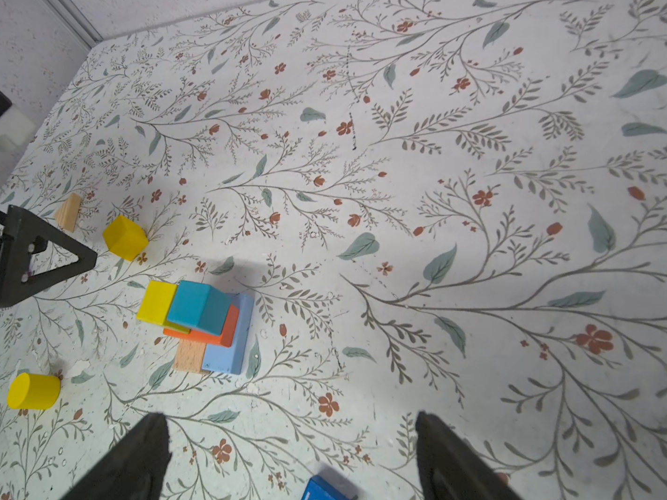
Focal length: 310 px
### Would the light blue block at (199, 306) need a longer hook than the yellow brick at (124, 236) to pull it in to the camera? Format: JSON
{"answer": "no"}

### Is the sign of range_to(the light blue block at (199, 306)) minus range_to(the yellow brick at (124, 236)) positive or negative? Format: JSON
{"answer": "negative"}

